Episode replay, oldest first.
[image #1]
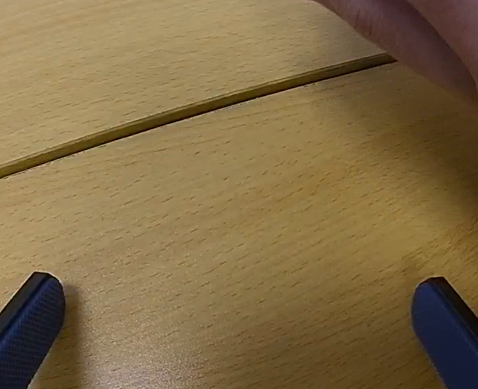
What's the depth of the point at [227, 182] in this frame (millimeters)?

147 mm or so.

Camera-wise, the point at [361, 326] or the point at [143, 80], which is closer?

It's the point at [361, 326].

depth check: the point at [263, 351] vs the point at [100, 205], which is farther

The point at [100, 205].

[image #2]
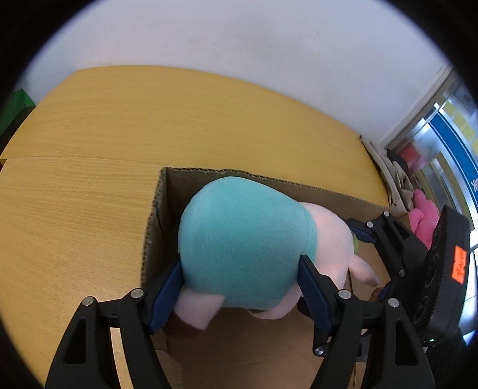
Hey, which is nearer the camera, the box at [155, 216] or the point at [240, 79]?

The box at [155, 216] is closer to the camera.

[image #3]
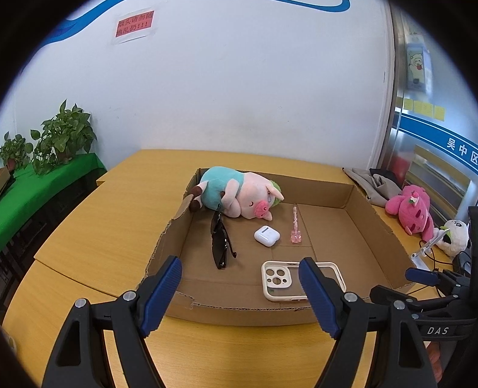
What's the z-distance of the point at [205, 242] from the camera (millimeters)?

About 338 mm from the camera.

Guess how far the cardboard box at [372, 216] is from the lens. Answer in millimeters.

Close to 365 mm.

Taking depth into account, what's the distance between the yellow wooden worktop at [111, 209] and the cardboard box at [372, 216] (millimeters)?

Just about 655 mm.

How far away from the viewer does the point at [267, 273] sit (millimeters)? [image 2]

Roughly 99 mm from the viewpoint.

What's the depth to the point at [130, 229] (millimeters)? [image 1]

The camera is 137 mm from the point at [130, 229].

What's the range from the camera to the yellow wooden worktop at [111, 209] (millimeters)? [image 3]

I'd estimate 401 mm.

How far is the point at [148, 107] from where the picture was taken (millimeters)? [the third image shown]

778 mm, roughly.

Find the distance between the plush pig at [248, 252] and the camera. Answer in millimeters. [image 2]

It's 97 mm away.

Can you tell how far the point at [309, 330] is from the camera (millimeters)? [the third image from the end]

About 121 mm.

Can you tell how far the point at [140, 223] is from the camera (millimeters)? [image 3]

Close to 374 mm.

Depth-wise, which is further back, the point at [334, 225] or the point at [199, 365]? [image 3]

The more distant is the point at [334, 225].

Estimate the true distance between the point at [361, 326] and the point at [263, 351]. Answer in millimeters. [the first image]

They're about 31 mm apart.

